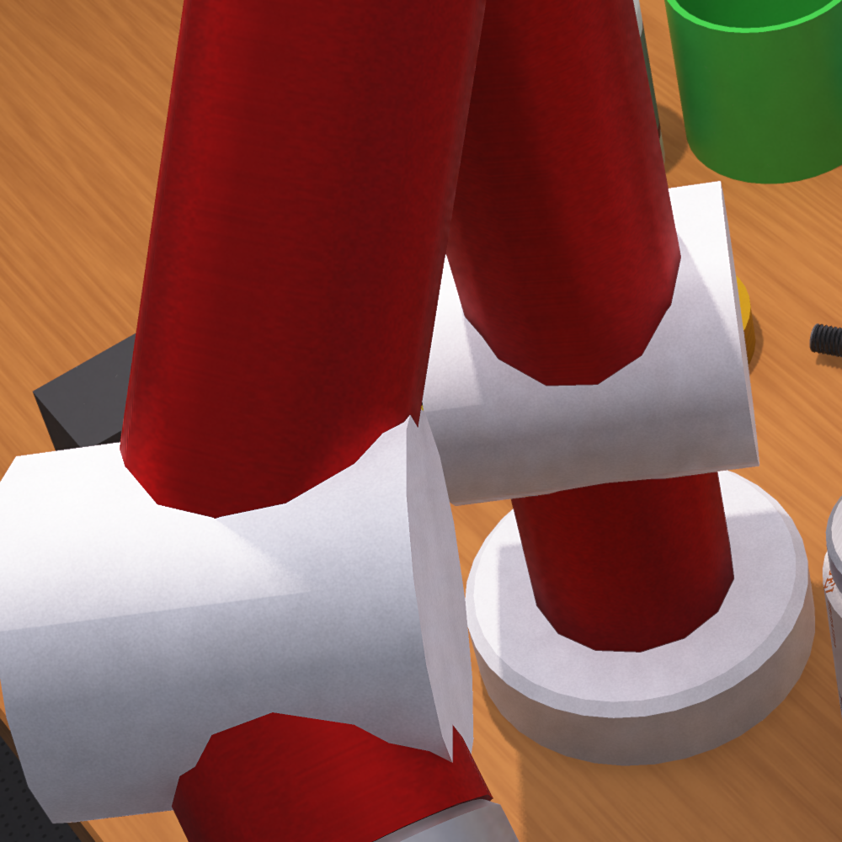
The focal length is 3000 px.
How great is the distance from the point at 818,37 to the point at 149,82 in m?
0.343

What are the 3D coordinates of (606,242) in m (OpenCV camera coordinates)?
(0.056, -0.054, 0.904)

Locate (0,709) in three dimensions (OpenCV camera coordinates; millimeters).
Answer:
(-161, 110, 1147)

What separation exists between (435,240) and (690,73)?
54.3 centimetres

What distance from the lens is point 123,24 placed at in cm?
144.6

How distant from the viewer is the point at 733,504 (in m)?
1.103

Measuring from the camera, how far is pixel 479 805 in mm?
736

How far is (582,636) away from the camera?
106.4cm

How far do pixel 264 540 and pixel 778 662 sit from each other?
1.247 ft

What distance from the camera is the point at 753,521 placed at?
109.5 cm

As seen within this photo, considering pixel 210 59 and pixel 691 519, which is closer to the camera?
pixel 210 59

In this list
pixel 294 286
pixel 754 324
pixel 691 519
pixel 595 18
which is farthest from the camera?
pixel 754 324

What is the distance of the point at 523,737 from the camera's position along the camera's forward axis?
108.9 cm

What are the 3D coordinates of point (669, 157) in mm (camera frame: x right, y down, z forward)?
(108, -115, 1302)

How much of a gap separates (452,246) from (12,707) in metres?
0.257

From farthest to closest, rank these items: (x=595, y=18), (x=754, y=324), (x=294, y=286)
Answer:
(x=754, y=324), (x=595, y=18), (x=294, y=286)

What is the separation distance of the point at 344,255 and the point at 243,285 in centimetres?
2.5

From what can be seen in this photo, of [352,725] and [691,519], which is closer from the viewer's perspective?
[352,725]

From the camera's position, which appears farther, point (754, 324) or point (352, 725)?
point (754, 324)

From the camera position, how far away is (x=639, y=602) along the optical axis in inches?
41.09

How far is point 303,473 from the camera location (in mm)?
725

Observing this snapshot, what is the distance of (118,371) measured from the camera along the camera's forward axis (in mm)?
1197

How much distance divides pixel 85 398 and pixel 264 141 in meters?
0.491
